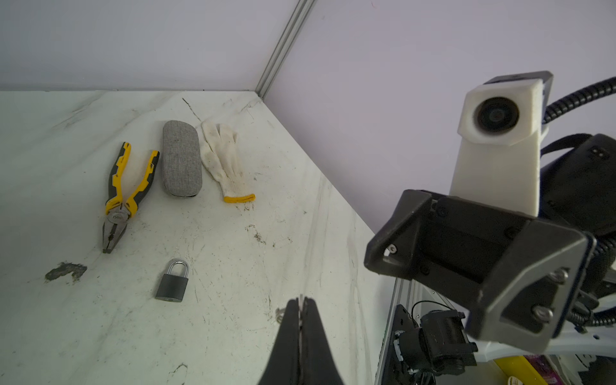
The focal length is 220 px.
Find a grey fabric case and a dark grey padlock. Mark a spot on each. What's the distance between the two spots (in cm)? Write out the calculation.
Grey fabric case: at (183, 181), depth ~ 35.7 cm
Dark grey padlock: at (172, 287), depth ~ 28.7 cm
Difference in the image plane ~ 13.7 cm
Depth difference = 35.7 - 28.7 = 7.0 cm
Distance = sqrt(difference in the image plane**2 + depth difference**2) = sqrt(13.7**2 + 7.0**2) = 15.4 cm
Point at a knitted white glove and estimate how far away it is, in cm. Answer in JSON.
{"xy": [219, 147], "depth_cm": 47.5}
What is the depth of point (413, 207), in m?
0.153
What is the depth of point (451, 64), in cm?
51.4
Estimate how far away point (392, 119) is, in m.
0.614
